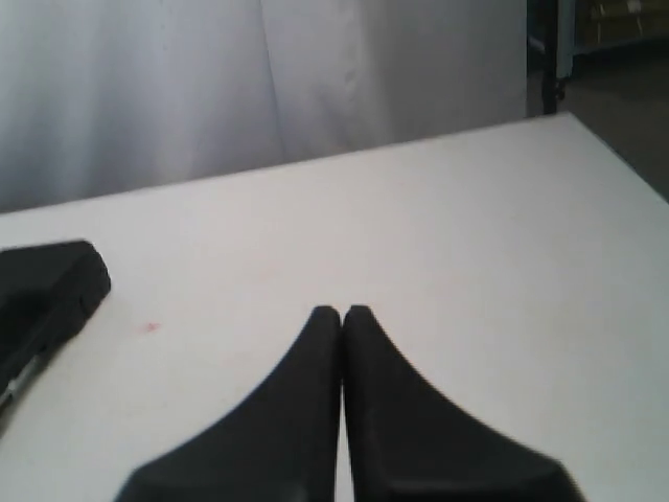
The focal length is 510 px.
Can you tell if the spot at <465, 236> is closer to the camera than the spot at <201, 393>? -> No.
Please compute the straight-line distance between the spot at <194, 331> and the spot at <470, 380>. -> 23.5 cm.
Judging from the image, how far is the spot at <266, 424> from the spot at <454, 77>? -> 83.9 cm.
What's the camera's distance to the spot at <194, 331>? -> 44.9 cm.
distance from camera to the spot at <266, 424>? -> 6.9 cm.
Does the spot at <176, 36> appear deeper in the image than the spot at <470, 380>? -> Yes.
